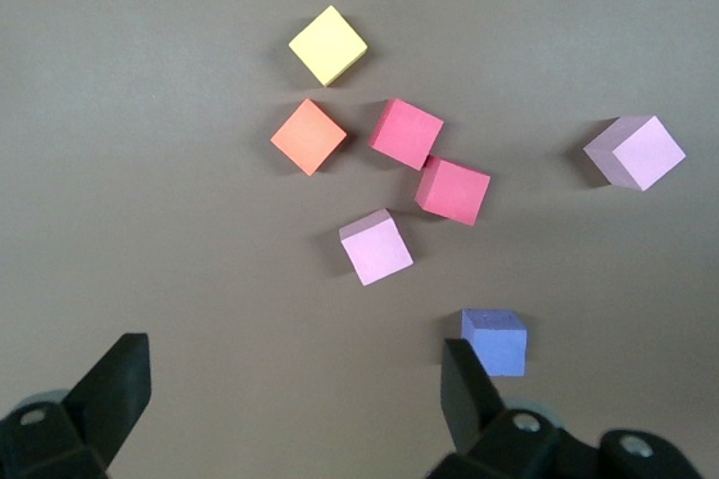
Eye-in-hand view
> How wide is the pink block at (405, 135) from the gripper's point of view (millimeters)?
64
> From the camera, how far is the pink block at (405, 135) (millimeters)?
548
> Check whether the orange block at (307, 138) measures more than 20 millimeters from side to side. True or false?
true
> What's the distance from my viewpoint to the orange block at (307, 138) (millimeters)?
550
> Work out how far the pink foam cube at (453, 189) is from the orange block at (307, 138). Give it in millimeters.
173
